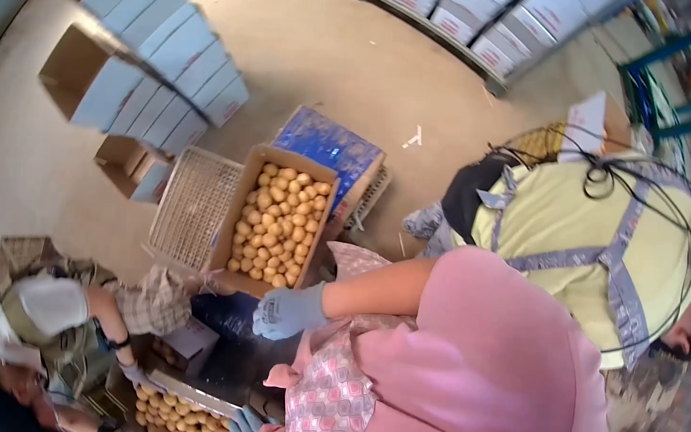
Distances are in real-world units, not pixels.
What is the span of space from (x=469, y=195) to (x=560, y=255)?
0.996 feet

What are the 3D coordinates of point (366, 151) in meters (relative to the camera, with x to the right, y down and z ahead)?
(0.082, -0.247, 1.096)

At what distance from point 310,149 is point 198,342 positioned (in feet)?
2.624

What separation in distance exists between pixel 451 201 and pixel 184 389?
801 mm

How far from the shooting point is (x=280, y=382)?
0.318 metres

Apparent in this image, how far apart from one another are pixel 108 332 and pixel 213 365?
527mm

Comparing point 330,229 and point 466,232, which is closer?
point 466,232

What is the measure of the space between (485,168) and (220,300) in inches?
38.89

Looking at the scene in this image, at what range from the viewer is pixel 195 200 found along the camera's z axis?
3.695 ft

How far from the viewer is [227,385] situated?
93.0 centimetres

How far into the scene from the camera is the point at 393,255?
1.499 metres

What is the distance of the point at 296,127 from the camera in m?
1.068

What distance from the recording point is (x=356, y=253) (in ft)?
2.554

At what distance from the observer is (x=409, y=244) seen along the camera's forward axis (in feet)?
4.752

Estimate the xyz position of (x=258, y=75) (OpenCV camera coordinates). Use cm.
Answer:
(-44.7, -76.4, 138.3)

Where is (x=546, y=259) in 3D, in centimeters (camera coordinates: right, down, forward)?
(35.0, 6.7, 41.0)

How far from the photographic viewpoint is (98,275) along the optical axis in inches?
23.48

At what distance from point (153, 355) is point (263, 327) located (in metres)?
0.847

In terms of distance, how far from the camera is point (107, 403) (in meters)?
0.838

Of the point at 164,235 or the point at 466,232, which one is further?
the point at 164,235
